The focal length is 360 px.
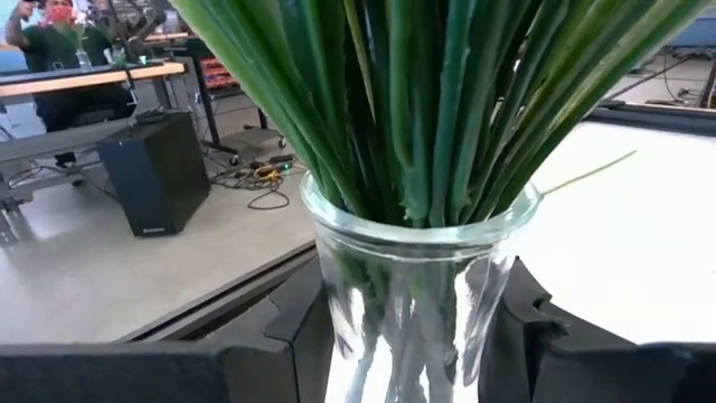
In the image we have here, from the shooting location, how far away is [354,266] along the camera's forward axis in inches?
2.85

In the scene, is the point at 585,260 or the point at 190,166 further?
the point at 190,166

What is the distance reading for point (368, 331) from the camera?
0.080m

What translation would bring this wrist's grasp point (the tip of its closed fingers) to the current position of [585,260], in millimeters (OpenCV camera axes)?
(160, 23, 163)

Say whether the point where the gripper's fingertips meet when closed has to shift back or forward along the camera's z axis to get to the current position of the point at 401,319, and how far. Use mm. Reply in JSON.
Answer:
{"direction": "back", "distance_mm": 35}

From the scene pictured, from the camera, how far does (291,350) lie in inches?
2.51

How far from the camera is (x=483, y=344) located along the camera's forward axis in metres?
0.084

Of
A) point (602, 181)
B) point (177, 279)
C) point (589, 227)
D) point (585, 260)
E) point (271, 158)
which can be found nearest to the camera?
point (585, 260)

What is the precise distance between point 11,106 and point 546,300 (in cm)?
299.5

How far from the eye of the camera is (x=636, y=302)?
23.1cm

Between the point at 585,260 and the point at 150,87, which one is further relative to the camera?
the point at 150,87

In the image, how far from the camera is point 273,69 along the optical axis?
2.29 inches

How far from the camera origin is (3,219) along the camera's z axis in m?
2.060

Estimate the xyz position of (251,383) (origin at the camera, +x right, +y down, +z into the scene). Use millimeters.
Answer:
(-15, 24, 48)

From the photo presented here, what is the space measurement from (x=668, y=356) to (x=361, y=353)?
0.058 meters

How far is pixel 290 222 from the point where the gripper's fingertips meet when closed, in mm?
1993

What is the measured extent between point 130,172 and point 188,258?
1.755 ft

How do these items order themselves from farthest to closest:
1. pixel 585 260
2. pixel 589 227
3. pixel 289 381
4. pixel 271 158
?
1. pixel 271 158
2. pixel 589 227
3. pixel 585 260
4. pixel 289 381

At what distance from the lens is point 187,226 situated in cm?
212.0

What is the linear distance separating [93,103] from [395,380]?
9.557 feet

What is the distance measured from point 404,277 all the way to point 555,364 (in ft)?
0.094

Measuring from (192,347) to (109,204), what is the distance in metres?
2.981

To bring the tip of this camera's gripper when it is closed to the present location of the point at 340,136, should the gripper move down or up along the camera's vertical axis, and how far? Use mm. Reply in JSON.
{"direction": "up", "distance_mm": 31}

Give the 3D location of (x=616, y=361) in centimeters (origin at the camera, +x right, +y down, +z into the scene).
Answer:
(3.4, 2.1, 4.7)

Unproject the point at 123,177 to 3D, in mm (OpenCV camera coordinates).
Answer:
(-1226, -141, 1852)

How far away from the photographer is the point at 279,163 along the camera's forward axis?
9.337ft
